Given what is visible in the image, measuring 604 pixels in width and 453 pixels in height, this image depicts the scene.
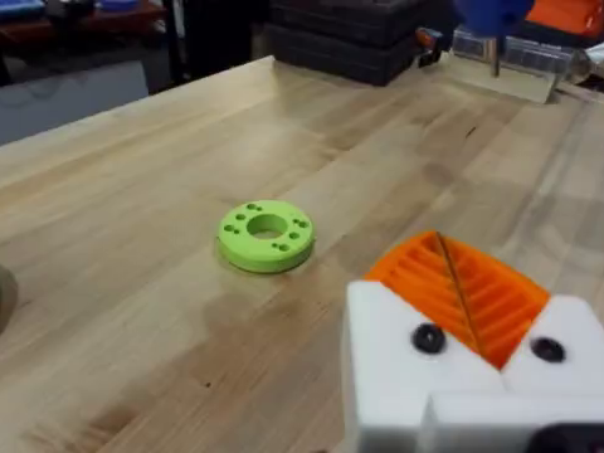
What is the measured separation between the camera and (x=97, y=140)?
59.0 centimetres

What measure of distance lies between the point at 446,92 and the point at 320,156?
13.10 inches

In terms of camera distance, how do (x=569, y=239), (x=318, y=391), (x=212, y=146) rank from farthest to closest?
(x=212, y=146) > (x=569, y=239) > (x=318, y=391)

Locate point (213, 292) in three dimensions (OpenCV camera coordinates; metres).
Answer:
(-0.074, 0.056, 0.390)

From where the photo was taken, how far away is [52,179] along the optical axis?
516 mm

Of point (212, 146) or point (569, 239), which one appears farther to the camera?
point (212, 146)

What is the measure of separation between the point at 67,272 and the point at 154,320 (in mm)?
99

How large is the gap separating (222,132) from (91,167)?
0.168m

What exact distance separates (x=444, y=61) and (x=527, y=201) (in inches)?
19.50

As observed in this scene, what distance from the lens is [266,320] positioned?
368 mm

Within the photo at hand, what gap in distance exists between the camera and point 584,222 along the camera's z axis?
1.629 ft

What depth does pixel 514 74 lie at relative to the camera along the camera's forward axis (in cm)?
76.2

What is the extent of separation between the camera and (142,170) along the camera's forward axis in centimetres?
53.8

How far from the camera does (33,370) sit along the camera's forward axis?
325 mm

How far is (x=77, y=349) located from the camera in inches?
13.41

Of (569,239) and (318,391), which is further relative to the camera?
(569,239)

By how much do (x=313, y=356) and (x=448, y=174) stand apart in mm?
327

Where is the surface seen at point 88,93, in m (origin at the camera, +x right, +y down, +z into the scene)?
(-0.678, -0.423, 1.504)

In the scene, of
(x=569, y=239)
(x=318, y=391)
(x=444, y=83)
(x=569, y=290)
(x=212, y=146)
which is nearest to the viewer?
(x=318, y=391)

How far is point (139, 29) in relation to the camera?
5.051 feet

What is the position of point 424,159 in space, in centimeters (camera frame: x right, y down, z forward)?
(16.1, -8.8, 59.2)

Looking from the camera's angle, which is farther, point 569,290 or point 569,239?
point 569,239

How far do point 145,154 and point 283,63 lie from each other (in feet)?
1.271
